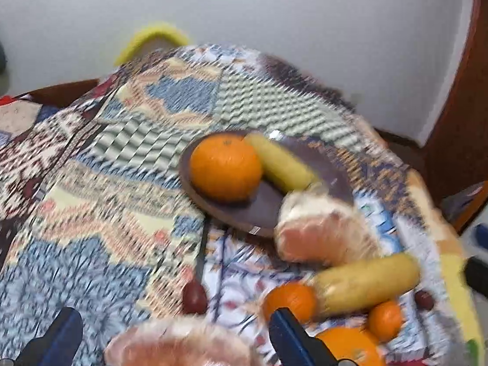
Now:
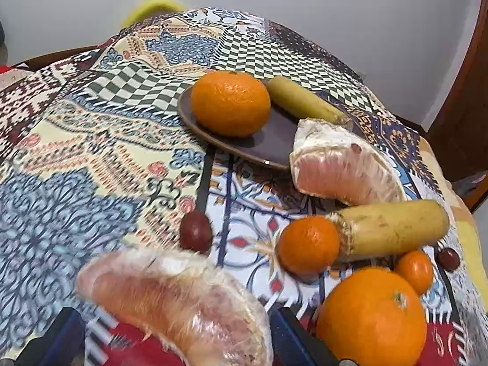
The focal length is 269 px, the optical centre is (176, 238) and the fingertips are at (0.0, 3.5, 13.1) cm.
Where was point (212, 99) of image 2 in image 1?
[208, 170]
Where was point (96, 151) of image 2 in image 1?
[107, 218]
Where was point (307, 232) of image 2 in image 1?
[287, 298]
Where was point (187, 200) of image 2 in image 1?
[187, 268]
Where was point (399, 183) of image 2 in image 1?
[377, 237]
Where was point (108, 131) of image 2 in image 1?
[116, 197]
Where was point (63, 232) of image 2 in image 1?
[84, 297]
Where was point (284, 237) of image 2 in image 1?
[268, 300]
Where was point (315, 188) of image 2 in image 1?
[298, 252]
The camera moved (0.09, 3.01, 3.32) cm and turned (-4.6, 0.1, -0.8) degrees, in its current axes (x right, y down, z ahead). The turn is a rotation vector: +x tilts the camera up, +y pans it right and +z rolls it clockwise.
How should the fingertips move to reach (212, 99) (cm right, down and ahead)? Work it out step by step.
Same point in image 1: (208, 170)
Lens distortion: too large to triangulate
Depth ≈ 18.0 cm
Right of the camera ≈ 2.6 cm
Down from the camera ≈ -10.4 cm
From the fingertips = (right, down, depth) − fingertips = (2.6, -10.4, 18.0) − (0.0, 3.5, 13.1) = (2.6, -13.9, 4.9) cm
If I closed now, would that point be between the fingertips? no
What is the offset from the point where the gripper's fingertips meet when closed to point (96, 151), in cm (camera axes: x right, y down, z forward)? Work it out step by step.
Same point in image 1: (107, 218)
Lens distortion: too large to triangulate
Depth ≈ 19.2 cm
Right of the camera ≈ -6.1 cm
Down from the camera ≈ -6.7 cm
From the fingertips = (right, down, depth) − fingertips = (-6.1, -6.7, 19.2) − (0.0, 3.5, 13.1) = (-6.1, -10.2, 6.1) cm
If I closed now, would that point be between the fingertips? no
